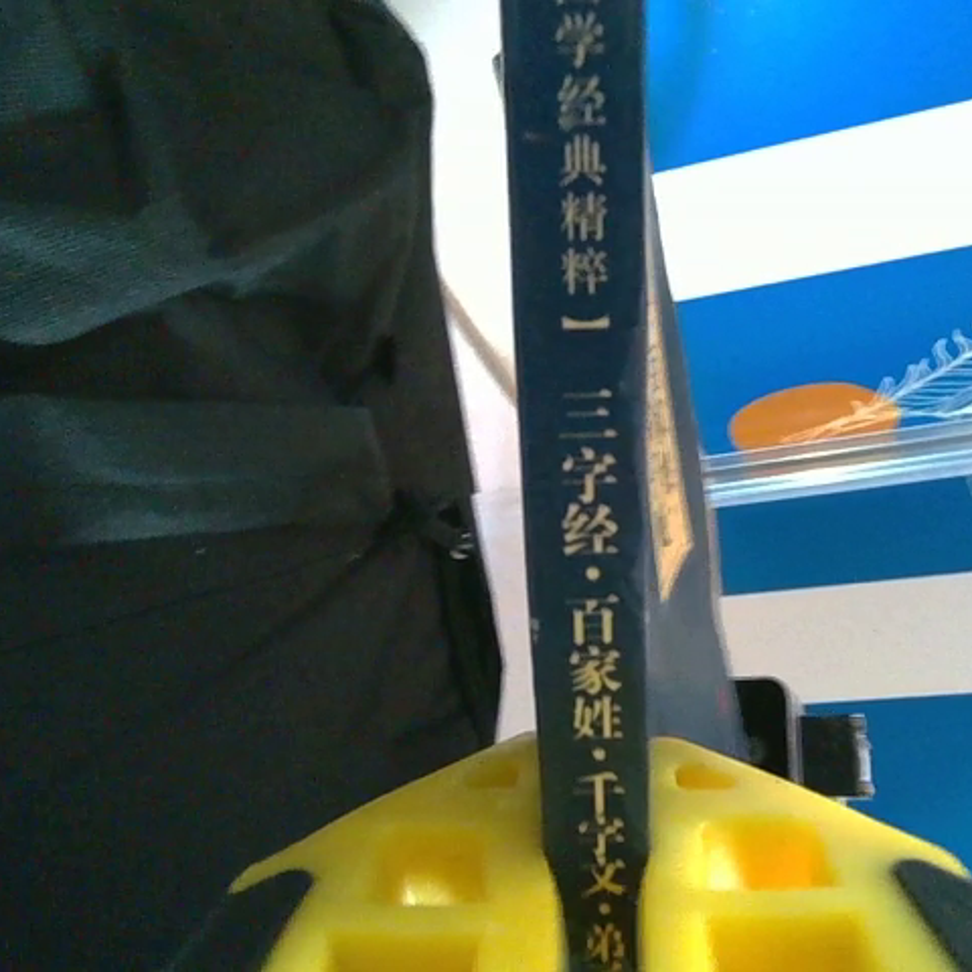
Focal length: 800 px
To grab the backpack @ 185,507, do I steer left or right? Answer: left
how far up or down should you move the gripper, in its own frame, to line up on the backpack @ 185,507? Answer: down: 1.4 in
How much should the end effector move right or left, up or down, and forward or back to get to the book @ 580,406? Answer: left: 0.1 in, then up: 2.0 in, then back: 0.5 in
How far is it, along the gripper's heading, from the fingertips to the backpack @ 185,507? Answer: 5.0 in
